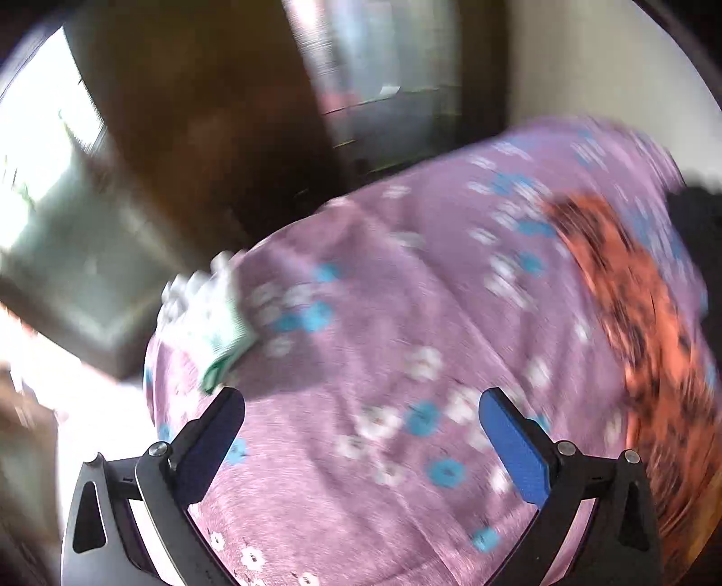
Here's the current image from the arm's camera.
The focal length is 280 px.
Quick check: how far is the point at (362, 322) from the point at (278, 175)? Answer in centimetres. roughly 48.9 cm
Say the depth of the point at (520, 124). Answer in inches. roughly 25.8 in
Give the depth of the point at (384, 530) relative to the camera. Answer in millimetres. roughly 135 mm
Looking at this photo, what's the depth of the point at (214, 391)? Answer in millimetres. roughly 195 mm
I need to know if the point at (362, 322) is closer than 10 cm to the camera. no
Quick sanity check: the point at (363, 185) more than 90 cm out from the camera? no
